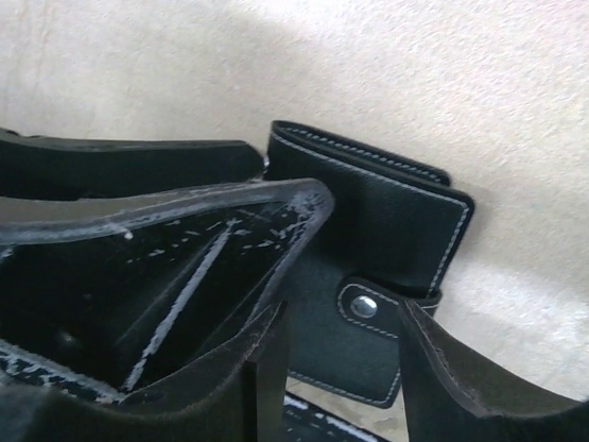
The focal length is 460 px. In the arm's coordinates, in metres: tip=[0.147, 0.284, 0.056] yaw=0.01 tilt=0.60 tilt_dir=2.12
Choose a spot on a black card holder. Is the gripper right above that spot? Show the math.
Black card holder: pixel (375, 259)
Going straight down, the gripper lands at: (372, 272)
Gap right in the image ~ 0.001 m
Gap up in the image ~ 0.005 m
Image right, in the arm's axes = (cos(yaw), sin(yaw)) = (cos(0.01), sin(0.01)) = (1.000, 0.010)
Image up, in the arm's axes = (-sin(yaw), cos(yaw)) = (-0.010, 1.000)
Move = gap right * image right + gap up * image up = 0.001 * (1.000, 0.010) + 0.005 * (-0.010, 1.000) = (0.001, 0.005) m
Goal = tip + move = (0.147, 0.284) + (0.001, 0.005) = (0.148, 0.289) m
Distance to move = sqrt(0.001**2 + 0.005**2) = 0.005 m
Lined up (within 0.02 m)? 0.005 < 0.02, so yes
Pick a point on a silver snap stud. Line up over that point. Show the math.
Silver snap stud: pixel (363, 305)
Going straight down, the gripper lands at: (372, 272)
Gap right in the image ~ -0.003 m
Gap up in the image ~ -0.014 m
Image right, in the arm's axes = (cos(yaw), sin(yaw)) = (cos(0.01), sin(0.01)) = (1.000, 0.010)
Image up, in the arm's axes = (-sin(yaw), cos(yaw)) = (-0.010, 1.000)
Move = gap right * image right + gap up * image up = -0.003 * (1.000, 0.010) + (-0.014) * (-0.010, 1.000) = (-0.003, -0.014) m
Goal = tip + move = (0.147, 0.284) + (-0.003, -0.014) = (0.144, 0.270) m
Distance to move = sqrt((-0.003)**2 + (-0.014)**2) = 0.014 m
Lined up before moving (within 0.02 m)? 0.014 < 0.02, so yes
